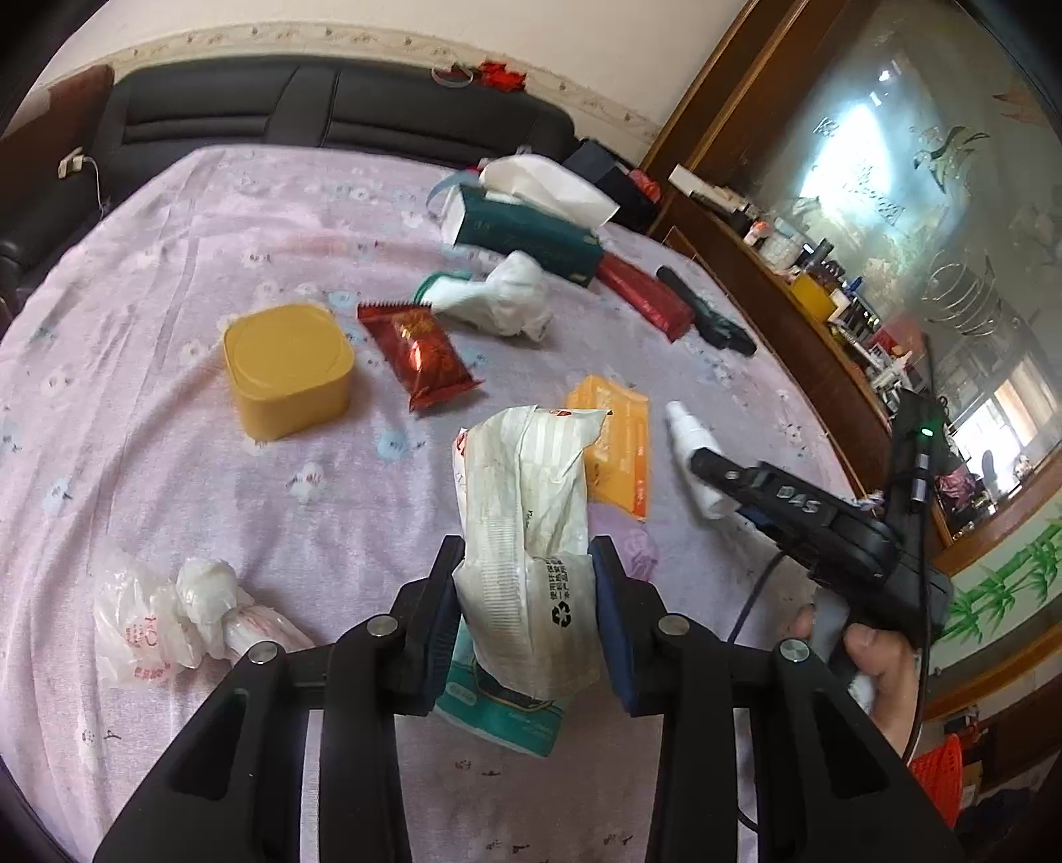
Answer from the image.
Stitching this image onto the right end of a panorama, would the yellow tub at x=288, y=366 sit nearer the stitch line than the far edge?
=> yes
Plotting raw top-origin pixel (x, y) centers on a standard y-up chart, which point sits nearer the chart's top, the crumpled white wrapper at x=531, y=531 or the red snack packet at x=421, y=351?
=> the crumpled white wrapper
